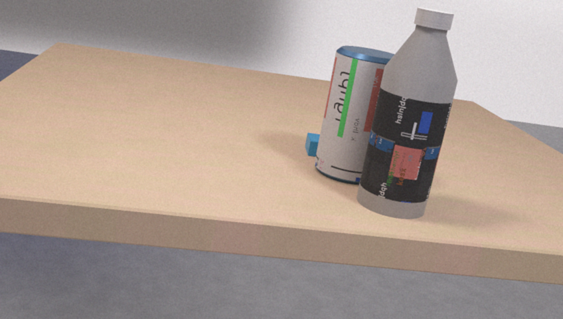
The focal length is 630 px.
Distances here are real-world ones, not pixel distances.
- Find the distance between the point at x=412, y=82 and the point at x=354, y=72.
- roughly 7.8 cm
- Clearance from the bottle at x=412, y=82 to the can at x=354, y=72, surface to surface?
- roughly 1.2 cm
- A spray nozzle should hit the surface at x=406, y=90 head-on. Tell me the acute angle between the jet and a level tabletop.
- roughly 0 degrees
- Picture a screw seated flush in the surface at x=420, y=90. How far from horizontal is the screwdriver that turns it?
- roughly 0 degrees
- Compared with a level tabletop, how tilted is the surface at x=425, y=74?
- roughly 63 degrees
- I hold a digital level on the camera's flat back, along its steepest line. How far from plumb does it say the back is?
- roughly 18 degrees
